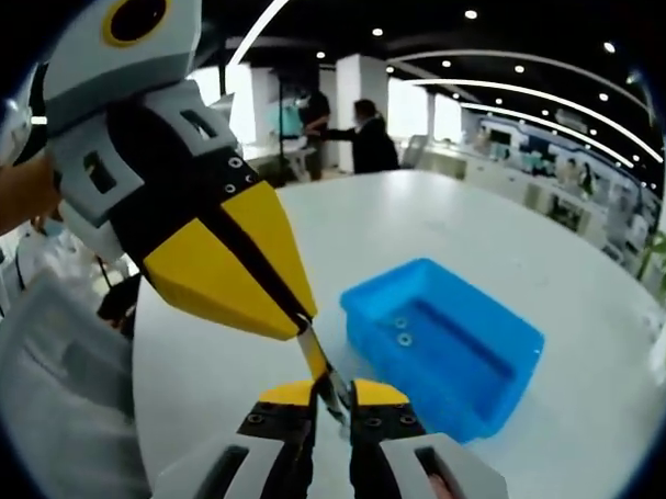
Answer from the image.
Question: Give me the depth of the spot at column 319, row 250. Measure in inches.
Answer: 15.2 in

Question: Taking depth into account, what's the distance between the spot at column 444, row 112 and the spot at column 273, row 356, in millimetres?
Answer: 5905 mm

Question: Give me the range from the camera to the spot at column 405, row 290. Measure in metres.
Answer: 0.259 m

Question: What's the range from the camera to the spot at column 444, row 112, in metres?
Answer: 4.280 m

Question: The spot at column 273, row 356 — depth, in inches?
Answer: 8.1 in

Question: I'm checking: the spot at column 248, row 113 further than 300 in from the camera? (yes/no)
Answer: No

